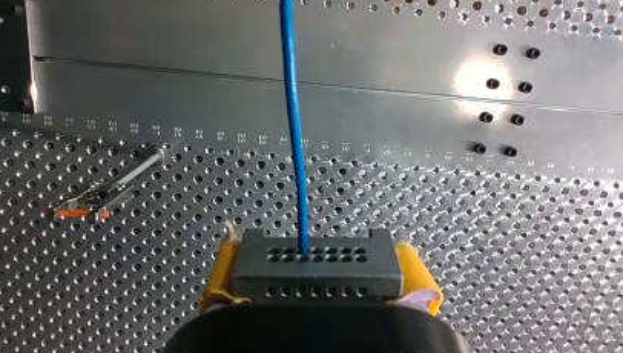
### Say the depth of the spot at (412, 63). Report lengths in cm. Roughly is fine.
Approximately 42 centimetres

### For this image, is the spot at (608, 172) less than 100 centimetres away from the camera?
Yes

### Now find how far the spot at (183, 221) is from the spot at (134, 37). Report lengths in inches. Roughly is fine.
Approximately 7 inches

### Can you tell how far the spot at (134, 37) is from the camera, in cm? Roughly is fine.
Approximately 41 centimetres

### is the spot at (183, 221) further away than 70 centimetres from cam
No

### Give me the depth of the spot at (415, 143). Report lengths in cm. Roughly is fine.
Approximately 44 centimetres

